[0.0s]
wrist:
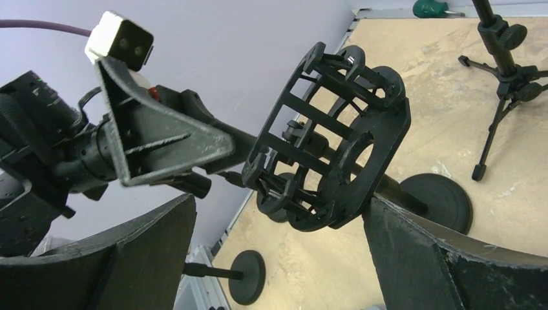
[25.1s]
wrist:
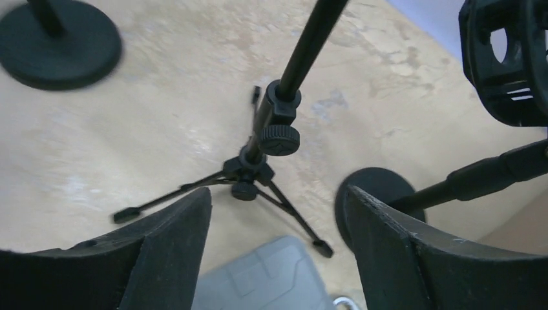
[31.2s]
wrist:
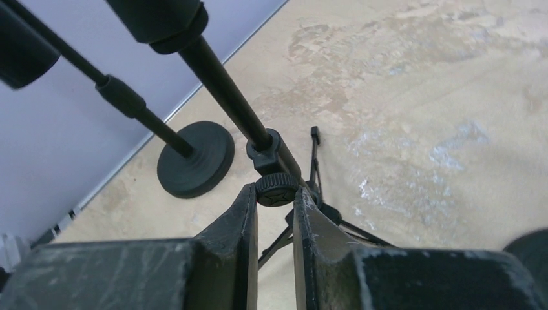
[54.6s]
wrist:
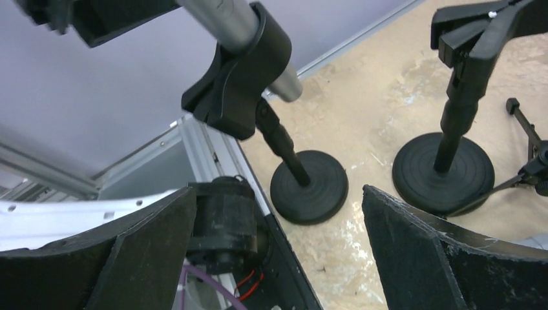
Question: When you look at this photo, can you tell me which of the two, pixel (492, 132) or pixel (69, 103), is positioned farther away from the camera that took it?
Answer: Pixel (69, 103)

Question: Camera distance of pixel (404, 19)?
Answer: 48.8 cm

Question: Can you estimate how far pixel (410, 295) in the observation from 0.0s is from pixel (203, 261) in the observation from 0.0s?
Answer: 72.9 cm

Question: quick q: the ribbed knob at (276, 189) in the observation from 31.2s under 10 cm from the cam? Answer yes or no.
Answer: No

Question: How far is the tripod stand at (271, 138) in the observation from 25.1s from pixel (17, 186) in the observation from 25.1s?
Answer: 23.3 cm

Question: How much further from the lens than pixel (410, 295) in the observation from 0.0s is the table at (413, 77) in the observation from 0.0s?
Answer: 39.0 cm

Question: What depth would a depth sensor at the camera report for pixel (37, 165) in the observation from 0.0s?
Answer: 26.4 cm

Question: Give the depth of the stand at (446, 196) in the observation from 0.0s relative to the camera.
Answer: 37.0 cm

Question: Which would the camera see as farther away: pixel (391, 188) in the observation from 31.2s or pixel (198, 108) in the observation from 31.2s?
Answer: Pixel (198, 108) in the observation from 31.2s

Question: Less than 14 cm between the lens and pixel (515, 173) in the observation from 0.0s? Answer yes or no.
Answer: No

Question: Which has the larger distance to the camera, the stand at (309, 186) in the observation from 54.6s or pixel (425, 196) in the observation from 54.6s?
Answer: The stand at (309, 186) in the observation from 54.6s

